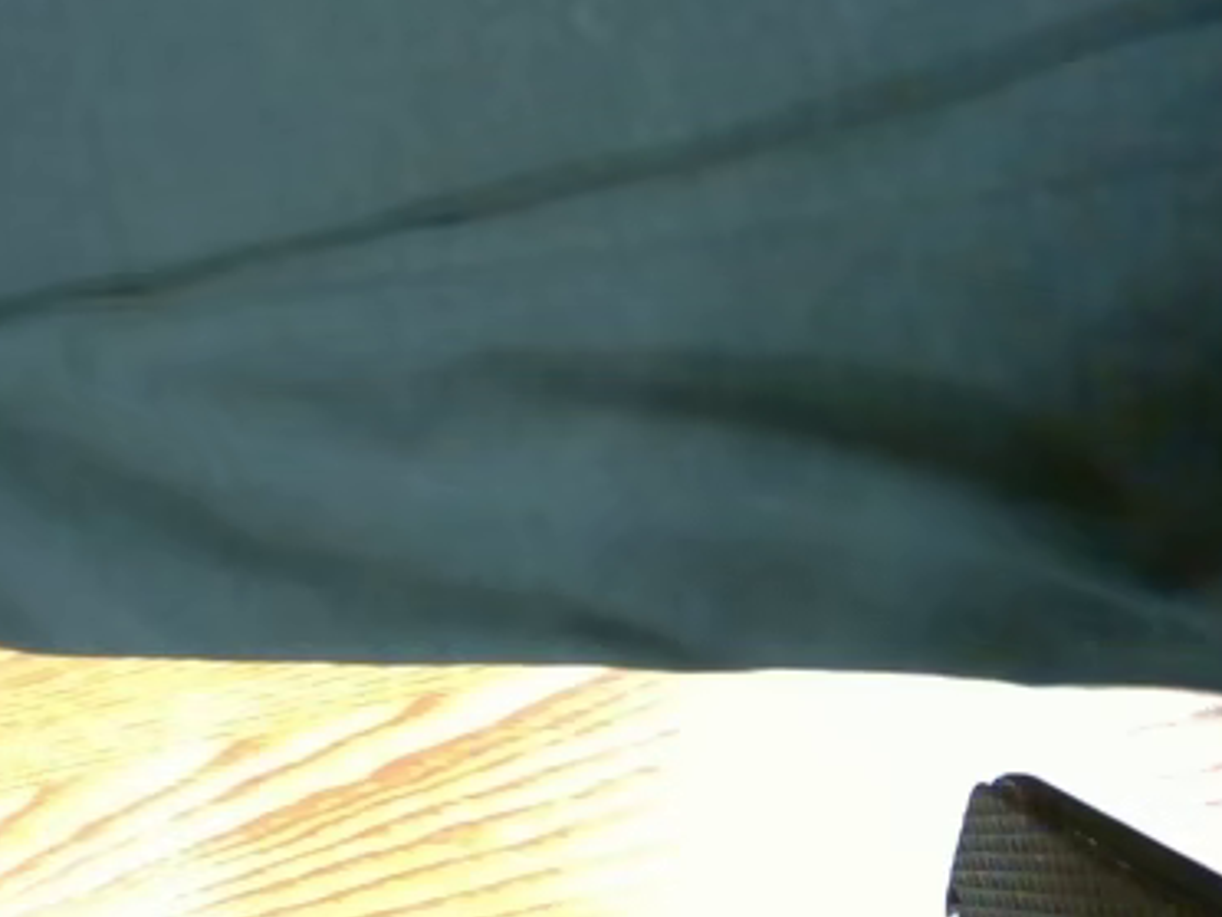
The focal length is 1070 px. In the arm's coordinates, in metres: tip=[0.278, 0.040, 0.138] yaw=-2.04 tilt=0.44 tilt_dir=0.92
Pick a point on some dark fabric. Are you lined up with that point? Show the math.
Dark fabric: at (684, 261)
Going straight down, the gripper lands at: (763, 387)
Offset right in the image ≈ -0.018 m
Offset up in the image ≈ 0.024 m
Image right, in the arm's axes = (cos(yaw), sin(yaw)) = (cos(-2.04), sin(-2.04)) = (-0.452, -0.892)
Image up, in the arm's axes = (-sin(yaw), cos(yaw)) = (0.892, -0.452)
Move = offset right * image right + offset up * image up = -0.018 * (-0.452, -0.892) + 0.024 * (0.892, -0.452) = (0.030, 0.005) m
Target = tip + move = (0.278, 0.040) + (0.030, 0.005) = (0.308, 0.045) m
Distance to move = sqrt(0.030^2 + 0.005^2) = 0.030 m
Lined up (within 0.02 m)? 0.030 >= 0.02, so no
